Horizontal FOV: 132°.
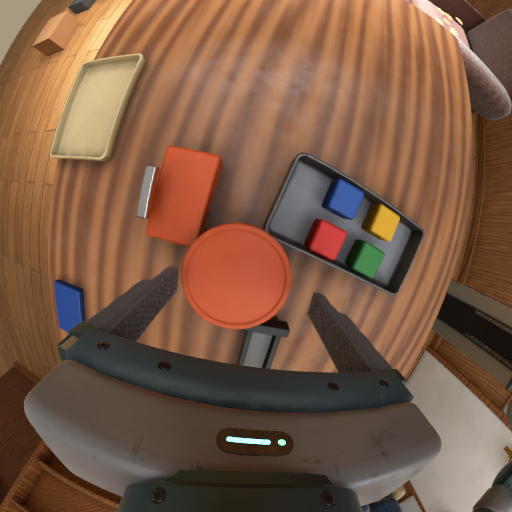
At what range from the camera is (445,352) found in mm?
1136

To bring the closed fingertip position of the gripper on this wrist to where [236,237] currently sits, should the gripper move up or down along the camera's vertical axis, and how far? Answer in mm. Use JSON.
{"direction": "up", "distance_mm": 51}

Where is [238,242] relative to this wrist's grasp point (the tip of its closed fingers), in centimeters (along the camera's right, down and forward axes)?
(-0.6, -4.7, 0.0)

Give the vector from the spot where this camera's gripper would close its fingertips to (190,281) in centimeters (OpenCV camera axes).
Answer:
(-5.4, -0.9, 0.6)

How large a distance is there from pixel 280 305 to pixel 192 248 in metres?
0.10

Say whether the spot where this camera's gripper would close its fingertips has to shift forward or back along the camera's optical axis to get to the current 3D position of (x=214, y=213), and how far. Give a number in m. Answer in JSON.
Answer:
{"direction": "forward", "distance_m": 0.045}

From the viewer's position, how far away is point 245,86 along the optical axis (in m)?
0.22

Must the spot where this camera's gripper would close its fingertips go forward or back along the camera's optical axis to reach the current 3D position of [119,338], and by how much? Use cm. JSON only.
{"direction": "back", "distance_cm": 13.8}

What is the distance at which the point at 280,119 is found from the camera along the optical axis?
229 millimetres

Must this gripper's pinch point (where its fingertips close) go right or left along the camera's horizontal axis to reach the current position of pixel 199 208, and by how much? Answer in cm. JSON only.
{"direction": "left", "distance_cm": 4.6}

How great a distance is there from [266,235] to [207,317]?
0.10 metres

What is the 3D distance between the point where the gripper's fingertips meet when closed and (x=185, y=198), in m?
0.11

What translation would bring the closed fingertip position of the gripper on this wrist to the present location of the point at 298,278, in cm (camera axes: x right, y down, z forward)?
(6.3, -0.6, 6.6)

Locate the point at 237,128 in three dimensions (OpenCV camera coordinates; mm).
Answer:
(-22, -149, 230)

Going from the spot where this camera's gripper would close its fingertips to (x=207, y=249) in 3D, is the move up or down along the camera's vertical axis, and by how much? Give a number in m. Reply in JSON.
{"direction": "up", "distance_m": 0.040}

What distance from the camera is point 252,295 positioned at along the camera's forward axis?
8.52 inches

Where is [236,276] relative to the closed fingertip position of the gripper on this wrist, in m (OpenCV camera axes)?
(-0.008, -0.014, 0.006)

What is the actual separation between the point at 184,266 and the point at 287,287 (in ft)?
0.33

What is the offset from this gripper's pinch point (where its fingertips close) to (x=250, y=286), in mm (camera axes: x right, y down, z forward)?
(5, -4, 9)

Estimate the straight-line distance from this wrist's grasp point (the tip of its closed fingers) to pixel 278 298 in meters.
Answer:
0.04
